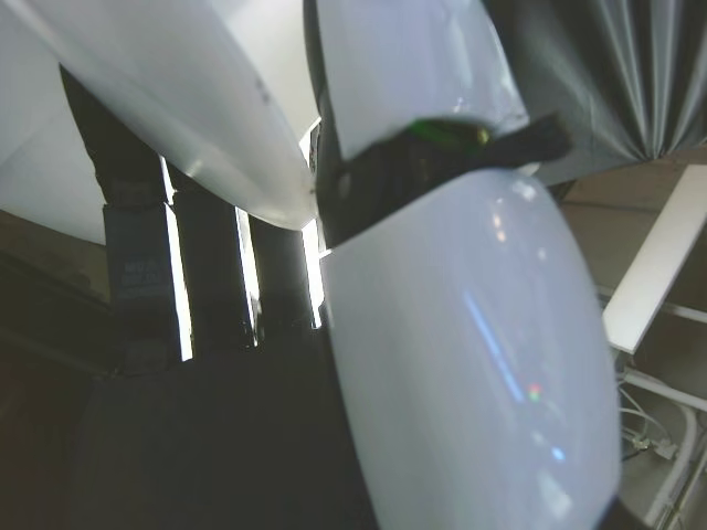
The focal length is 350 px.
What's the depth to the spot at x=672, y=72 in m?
0.75
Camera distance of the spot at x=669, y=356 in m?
1.79
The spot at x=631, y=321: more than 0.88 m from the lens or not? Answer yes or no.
Yes
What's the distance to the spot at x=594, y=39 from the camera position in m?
0.75
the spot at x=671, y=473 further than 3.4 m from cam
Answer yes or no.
No
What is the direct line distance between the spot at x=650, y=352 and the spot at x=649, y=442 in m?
0.48
